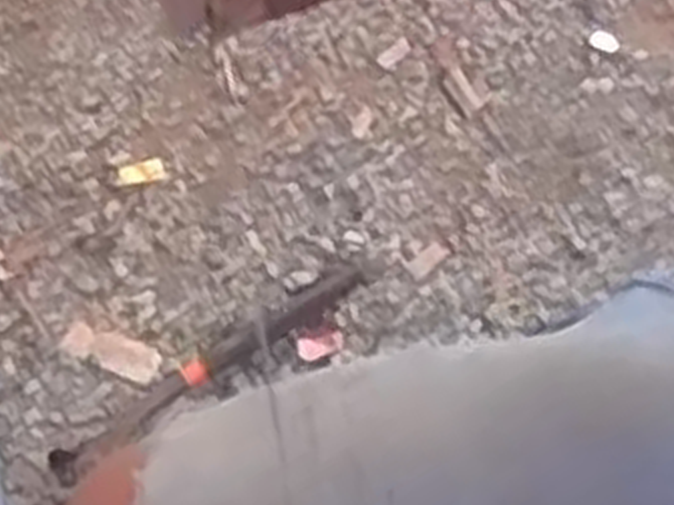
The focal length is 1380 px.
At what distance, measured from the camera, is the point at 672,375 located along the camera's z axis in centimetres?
47.6

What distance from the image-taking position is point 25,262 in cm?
83.3

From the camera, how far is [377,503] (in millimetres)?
459

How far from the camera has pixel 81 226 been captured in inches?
33.47

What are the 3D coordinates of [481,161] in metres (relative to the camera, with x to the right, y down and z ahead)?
(0.091, -0.058, 0.897)

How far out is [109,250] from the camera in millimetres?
842

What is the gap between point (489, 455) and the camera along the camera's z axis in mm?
459

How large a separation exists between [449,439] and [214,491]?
8.3 centimetres

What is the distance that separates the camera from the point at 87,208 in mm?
856

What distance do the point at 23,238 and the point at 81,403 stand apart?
123 millimetres

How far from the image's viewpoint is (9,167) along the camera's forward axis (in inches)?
34.39

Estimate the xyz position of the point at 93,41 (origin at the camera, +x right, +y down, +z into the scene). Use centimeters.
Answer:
(-16.8, -14.6, 94.0)

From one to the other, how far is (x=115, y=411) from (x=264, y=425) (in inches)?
11.62

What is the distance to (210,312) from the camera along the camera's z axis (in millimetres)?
820

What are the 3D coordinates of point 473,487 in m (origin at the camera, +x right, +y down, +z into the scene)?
(0.043, 0.075, 0.452)
